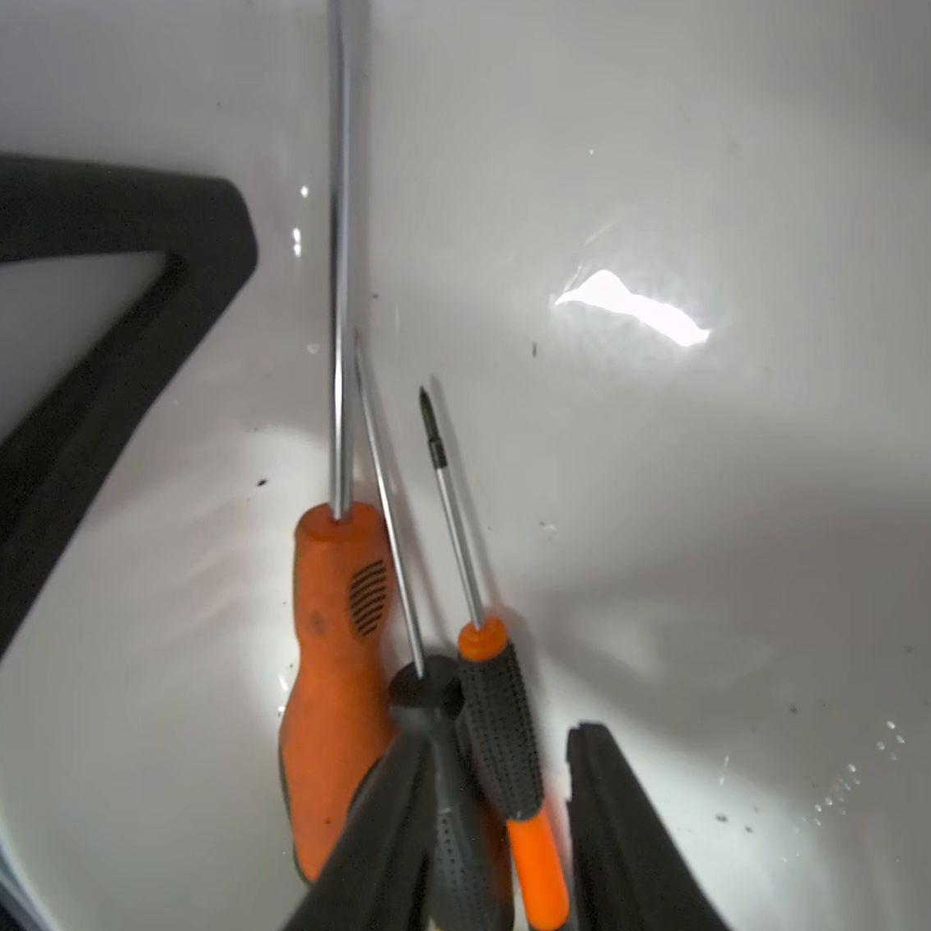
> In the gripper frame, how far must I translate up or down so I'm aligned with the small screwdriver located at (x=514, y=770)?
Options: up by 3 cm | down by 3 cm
down by 3 cm
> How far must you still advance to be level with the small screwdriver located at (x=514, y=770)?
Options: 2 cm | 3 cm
2 cm
